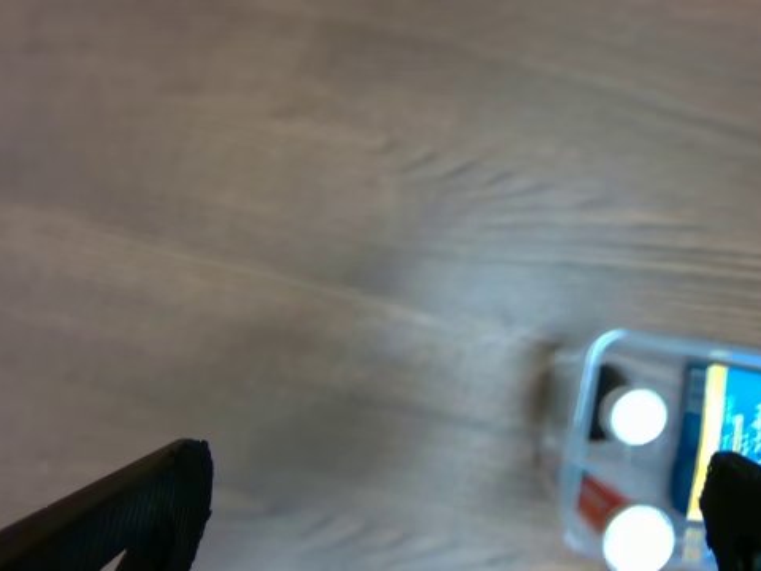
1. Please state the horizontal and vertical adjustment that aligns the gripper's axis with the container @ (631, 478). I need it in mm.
To center the container @ (631, 478) on the tool axis, the gripper moves 137 millimetres right and 237 millimetres down.
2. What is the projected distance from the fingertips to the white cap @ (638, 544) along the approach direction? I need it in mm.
101 millimetres or so.
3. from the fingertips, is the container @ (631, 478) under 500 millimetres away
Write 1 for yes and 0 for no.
1
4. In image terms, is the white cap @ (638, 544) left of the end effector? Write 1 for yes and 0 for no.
0
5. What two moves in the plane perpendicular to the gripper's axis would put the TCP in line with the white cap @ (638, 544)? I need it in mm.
The gripper should go 91 millimetres right and 154 millimetres down.
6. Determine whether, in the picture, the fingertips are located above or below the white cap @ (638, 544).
In the picture, the fingertips are above the white cap @ (638, 544).
